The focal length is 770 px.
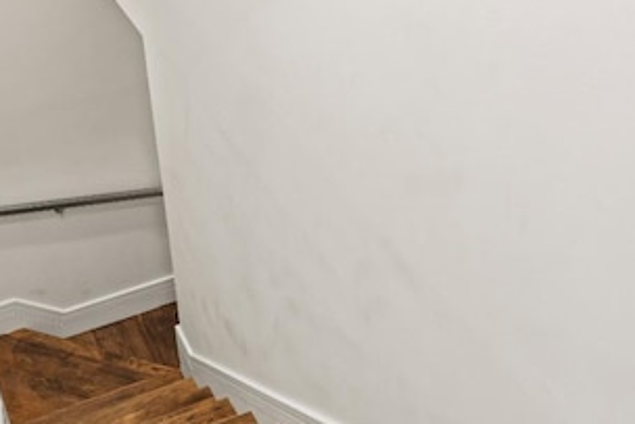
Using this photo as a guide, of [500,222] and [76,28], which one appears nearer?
[500,222]

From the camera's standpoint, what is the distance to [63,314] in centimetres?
453

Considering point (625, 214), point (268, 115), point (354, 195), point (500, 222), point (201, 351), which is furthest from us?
point (201, 351)

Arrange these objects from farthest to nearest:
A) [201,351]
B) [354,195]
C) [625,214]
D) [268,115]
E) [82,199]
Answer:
[82,199] → [201,351] → [268,115] → [354,195] → [625,214]

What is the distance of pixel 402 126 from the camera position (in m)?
1.44

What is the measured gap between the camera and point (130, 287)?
4.75 metres

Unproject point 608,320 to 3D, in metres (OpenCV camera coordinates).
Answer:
(0.40, 0.15, 1.10)

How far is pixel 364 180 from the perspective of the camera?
5.27ft

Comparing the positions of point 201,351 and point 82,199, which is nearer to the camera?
point 201,351

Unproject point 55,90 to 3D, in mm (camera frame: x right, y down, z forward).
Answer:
(-1335, -612, 3869)

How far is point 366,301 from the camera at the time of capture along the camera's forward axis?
5.71 ft

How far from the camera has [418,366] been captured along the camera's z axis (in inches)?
63.2

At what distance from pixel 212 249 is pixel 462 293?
1.54m

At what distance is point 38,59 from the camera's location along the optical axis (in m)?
3.73

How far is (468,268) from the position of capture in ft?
4.48

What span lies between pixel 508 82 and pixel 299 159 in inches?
30.2

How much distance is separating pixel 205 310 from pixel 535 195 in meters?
2.18

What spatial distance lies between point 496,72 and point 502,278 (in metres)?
0.33

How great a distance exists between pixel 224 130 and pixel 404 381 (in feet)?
3.25

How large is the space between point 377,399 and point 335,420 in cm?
32

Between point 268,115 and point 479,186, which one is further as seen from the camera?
point 268,115

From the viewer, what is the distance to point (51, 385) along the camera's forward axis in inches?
163

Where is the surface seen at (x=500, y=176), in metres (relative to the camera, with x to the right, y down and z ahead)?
(0.28, -0.05, 1.23)
